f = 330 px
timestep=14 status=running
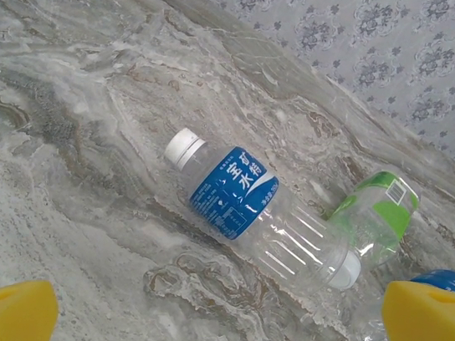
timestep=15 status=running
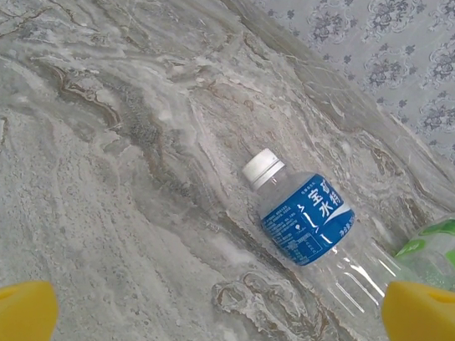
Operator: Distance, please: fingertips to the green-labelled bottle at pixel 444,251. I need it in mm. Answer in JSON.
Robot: {"estimate_mm": 281}
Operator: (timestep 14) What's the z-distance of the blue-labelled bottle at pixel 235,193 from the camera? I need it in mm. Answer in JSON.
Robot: {"estimate_mm": 238}
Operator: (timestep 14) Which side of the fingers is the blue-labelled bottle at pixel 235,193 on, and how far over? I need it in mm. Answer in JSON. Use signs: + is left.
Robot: {"left_mm": -12}
